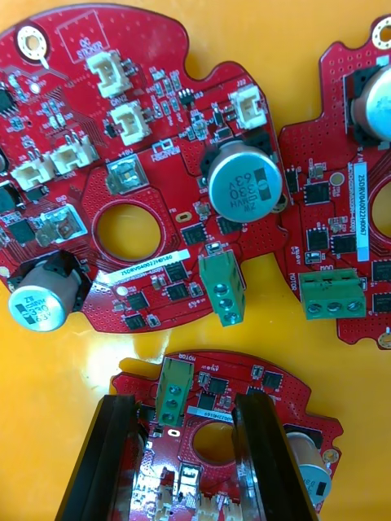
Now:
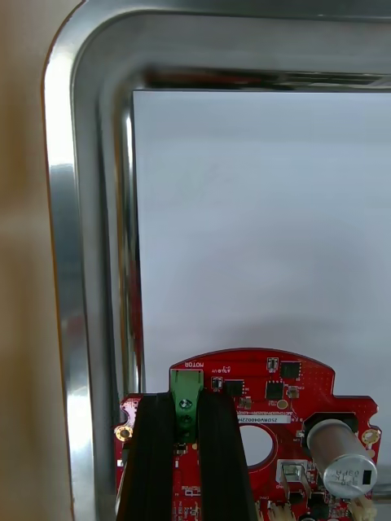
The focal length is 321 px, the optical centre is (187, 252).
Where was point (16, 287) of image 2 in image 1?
out of view
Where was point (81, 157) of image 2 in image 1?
out of view
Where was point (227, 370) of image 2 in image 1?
moved
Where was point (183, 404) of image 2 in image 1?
moved
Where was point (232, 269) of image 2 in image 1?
out of view
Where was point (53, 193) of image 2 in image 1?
out of view
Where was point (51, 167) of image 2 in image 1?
out of view
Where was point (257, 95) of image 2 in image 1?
out of view
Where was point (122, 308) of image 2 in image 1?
out of view
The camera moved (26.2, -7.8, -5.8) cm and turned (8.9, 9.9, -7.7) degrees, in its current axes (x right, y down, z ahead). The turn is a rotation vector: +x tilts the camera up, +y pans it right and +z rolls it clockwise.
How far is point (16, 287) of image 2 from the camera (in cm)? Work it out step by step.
Same point in image 1: out of view, so can't triangulate
Depth by eye ≈ 15.4 cm
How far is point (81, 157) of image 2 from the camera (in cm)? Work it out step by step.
Same point in image 1: out of view, so can't triangulate
Depth by eye ≈ 11.8 cm
